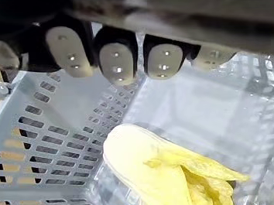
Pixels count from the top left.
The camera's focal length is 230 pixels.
Estimate depth: pixel (51, 64). Answer in cm. Answer in a sentence.
The depth is 9.0 centimeters.

Pick the nearer of pixel (243, 9) and pixel (5, 198). Tell me briefly.
Pixel (243, 9), I think.

Can you tell how much farther the camera is from pixel (161, 156) than from pixel (50, 56) (cm)? Tell me briefly.
About 19.1 centimeters further away.

From where this photo was taken, how far away is pixel (154, 102) (cm)? Tell me briefly.
About 35.9 centimeters from the camera.

Depth estimate for pixel (5, 108), please. Answer in cm. Answer in a sentence.
The camera is 22.0 centimeters from pixel (5, 108).

